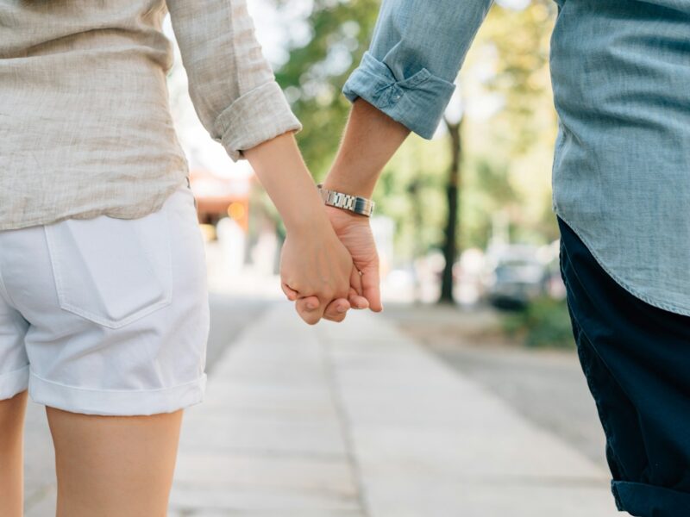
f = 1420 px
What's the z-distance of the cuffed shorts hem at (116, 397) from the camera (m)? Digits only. 1.59
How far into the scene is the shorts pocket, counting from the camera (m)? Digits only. 1.60
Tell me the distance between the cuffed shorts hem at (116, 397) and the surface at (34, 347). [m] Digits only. 0.12
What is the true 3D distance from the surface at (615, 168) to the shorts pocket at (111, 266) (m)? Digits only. 0.58
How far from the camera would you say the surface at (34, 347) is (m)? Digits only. 1.62
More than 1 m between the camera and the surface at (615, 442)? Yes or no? yes
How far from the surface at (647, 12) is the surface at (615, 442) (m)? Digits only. 0.49
